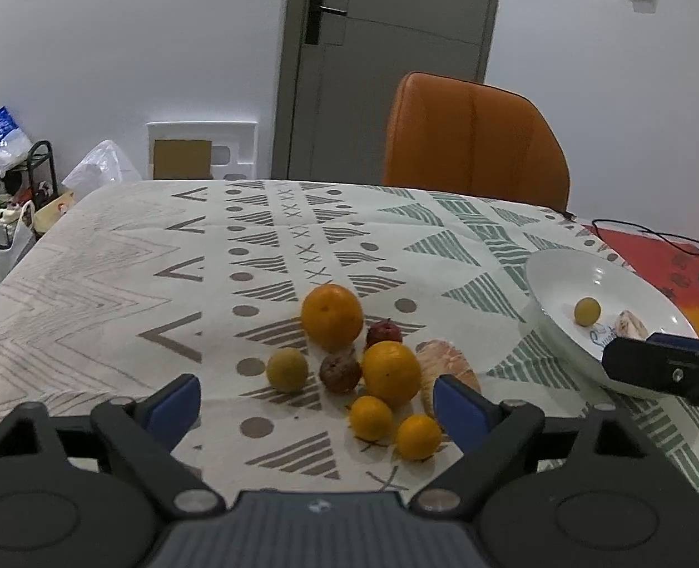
Input: How far does the camera sit from the patterned tablecloth @ (110,289) in centimeters? Roughly is fine. Number only.
Output: 29
Input: Is the yellowish plum @ (287,368) or is point (560,318) the farther one from the camera?
Output: point (560,318)
Input: Find a dark red fruit and give the pixel.
Output: (340,373)
Input: distance camera point (9,296)
I need it in centimeters. Roughly is fine. Number only.
Output: 26
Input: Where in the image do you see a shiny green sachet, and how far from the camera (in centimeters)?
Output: Not in the image
Input: Which is farther away in this picture, point (604,423) or point (32,255)?
Output: point (32,255)
